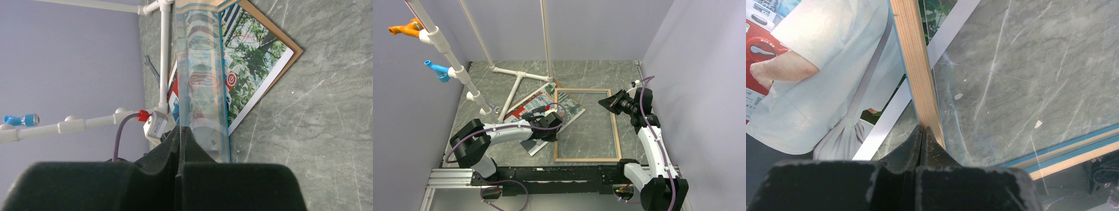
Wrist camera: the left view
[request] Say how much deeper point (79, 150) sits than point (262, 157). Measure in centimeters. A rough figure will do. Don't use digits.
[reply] forty-three centimetres
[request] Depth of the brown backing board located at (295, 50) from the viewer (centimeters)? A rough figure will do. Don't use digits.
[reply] twenty-eight centimetres
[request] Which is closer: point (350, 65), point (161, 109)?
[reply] point (350, 65)
